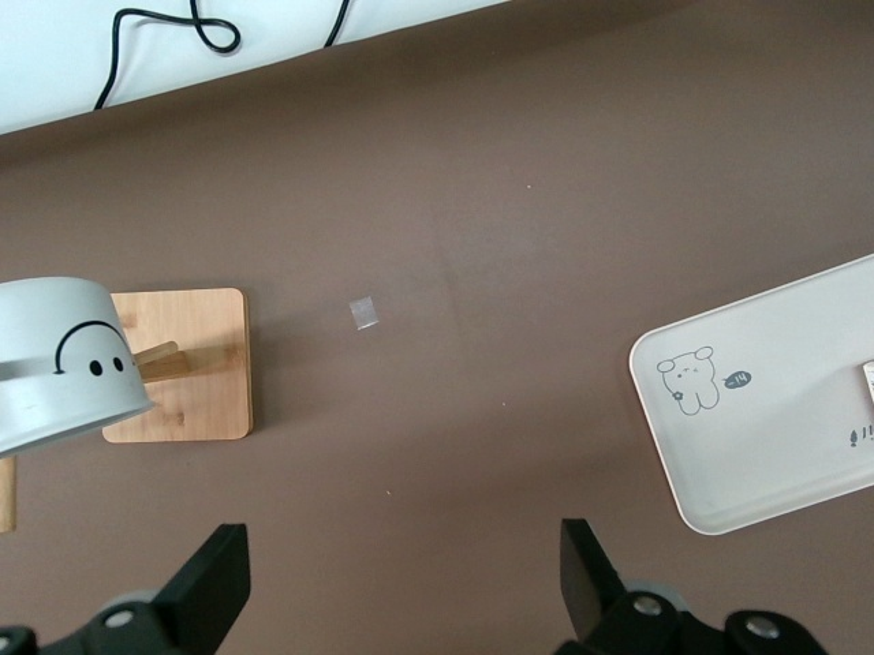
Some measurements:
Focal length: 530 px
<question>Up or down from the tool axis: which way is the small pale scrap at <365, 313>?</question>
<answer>up</answer>
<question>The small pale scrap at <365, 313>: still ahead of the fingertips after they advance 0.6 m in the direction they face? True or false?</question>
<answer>false</answer>
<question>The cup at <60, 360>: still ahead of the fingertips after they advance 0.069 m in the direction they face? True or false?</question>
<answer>true</answer>
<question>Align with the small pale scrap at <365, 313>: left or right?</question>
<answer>left</answer>
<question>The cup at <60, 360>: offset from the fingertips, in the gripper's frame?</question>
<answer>19.7 cm to the left, 3.7 cm up and 12.4 cm forward</answer>
